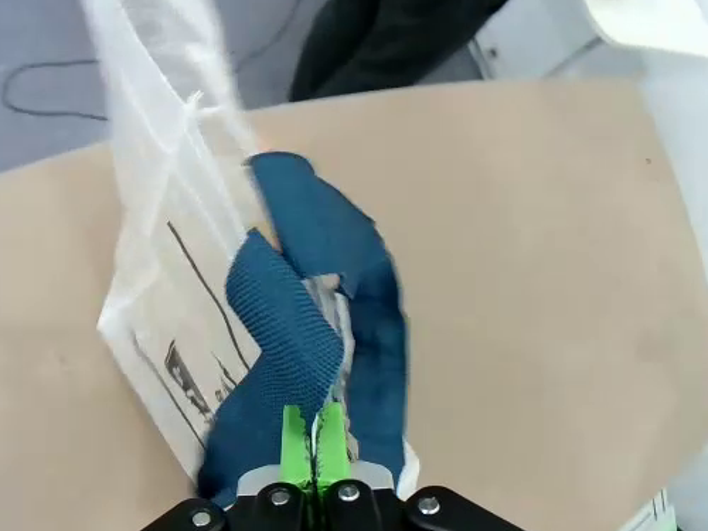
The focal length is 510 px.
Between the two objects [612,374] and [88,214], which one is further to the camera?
[612,374]

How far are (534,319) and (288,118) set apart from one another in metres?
0.340

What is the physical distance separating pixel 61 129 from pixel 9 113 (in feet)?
0.582

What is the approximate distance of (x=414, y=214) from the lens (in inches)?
20.31

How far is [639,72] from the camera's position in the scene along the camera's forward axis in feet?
4.321

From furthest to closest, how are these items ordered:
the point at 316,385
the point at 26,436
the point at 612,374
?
the point at 612,374
the point at 26,436
the point at 316,385

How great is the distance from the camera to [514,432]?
1.667 ft

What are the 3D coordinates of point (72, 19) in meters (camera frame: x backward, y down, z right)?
(-1.273, -0.765, -0.840)

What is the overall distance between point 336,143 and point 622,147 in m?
0.457

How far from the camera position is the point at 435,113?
1.820 feet

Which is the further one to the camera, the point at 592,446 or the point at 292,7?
the point at 292,7

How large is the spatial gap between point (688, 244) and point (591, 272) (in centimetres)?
26.8

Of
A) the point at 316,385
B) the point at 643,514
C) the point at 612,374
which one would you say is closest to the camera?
the point at 316,385

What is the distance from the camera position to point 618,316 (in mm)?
603

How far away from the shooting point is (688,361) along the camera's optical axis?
0.652m

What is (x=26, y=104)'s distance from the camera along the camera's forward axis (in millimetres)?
1180

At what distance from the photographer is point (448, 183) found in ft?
1.774

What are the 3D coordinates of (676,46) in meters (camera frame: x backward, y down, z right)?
(-0.875, -0.478, 0.685)

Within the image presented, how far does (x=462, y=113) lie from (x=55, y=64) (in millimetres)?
1249

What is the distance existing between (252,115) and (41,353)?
289 mm

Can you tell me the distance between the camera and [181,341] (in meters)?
0.387

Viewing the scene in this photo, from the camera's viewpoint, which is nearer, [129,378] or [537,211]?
[129,378]

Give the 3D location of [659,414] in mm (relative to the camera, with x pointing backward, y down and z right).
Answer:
(-604, 198, 426)
